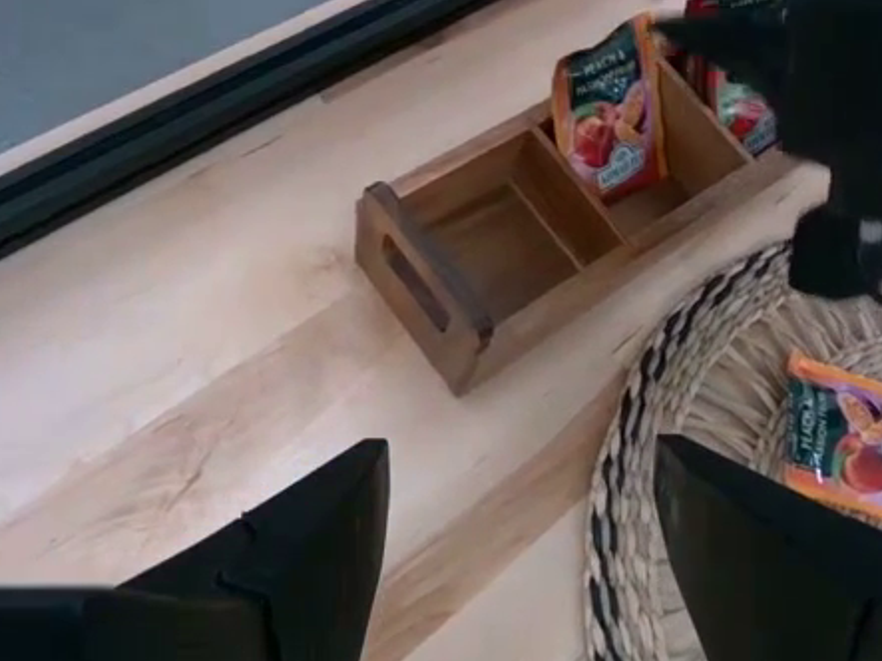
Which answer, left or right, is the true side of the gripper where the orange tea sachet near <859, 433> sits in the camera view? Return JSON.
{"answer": "right"}

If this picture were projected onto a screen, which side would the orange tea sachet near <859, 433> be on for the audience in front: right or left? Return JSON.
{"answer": "right"}

